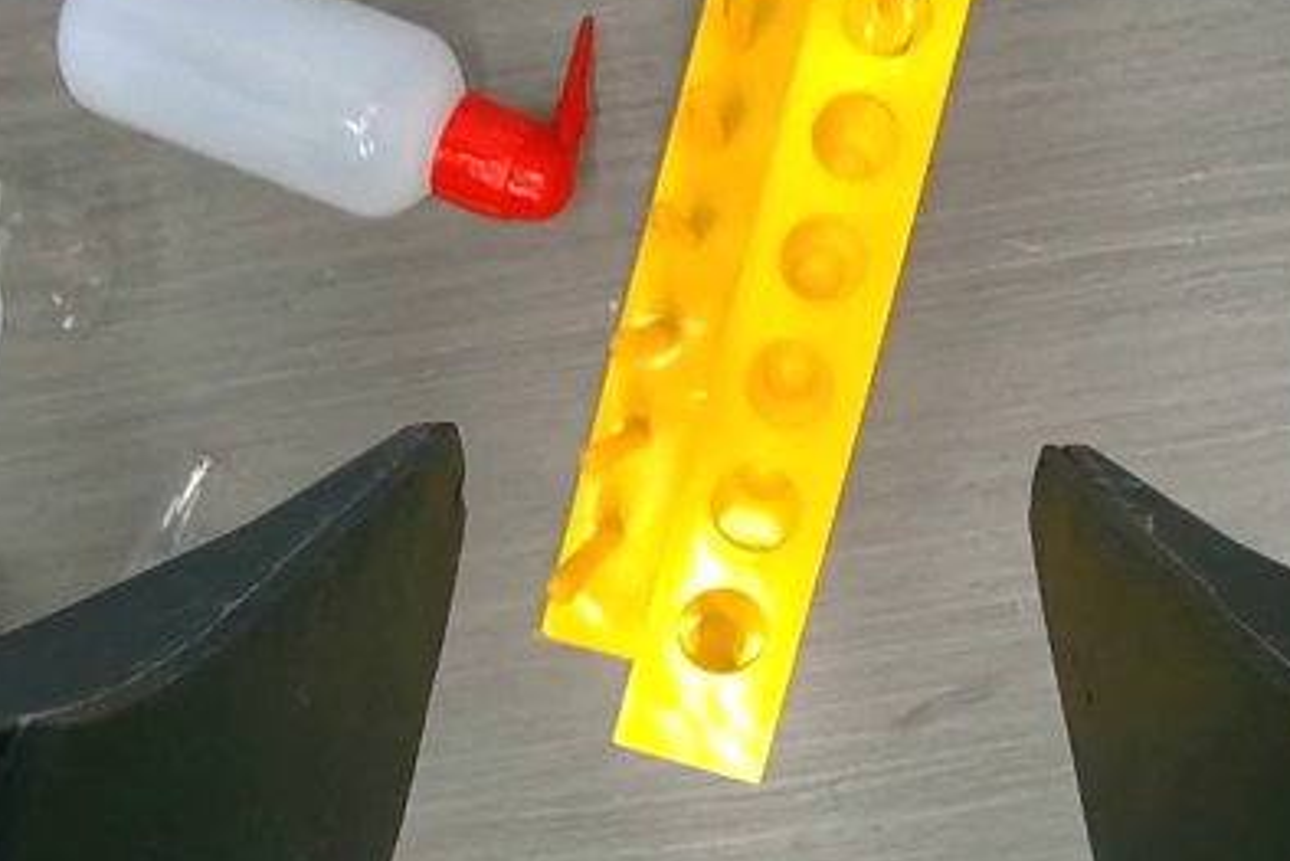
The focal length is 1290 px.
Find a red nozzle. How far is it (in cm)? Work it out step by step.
Location: (515, 152)
Edges: (458, 104), (587, 129)
Size in pixels = √((587 - 458)² + (129 - 104)²) = 131 px
True size ≈ 3.9 cm
Distance from the camera = focal length × true size / size in pixels = 1290 × 3.9 / 131 = 38.4 cm
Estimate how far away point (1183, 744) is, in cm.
9.7
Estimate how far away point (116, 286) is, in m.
0.414
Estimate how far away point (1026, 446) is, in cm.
40.7
